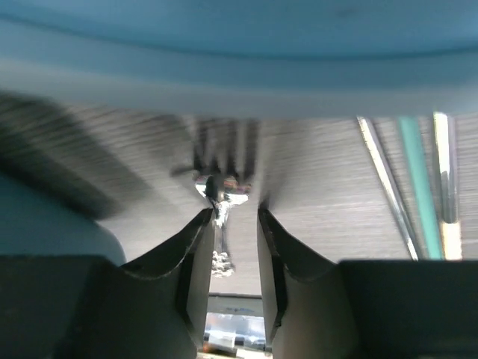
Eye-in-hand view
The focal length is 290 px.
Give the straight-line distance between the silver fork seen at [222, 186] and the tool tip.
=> 29 mm
